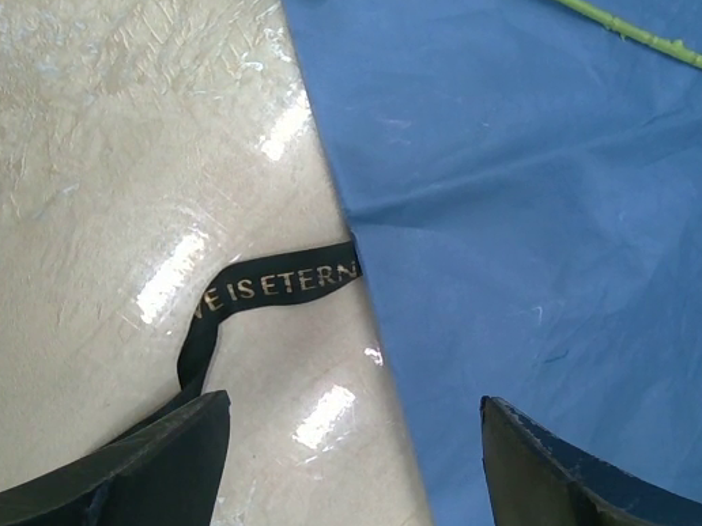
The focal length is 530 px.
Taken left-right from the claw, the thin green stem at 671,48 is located 14.5 centimeters to the right.
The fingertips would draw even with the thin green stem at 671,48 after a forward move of 17.8 centimeters.
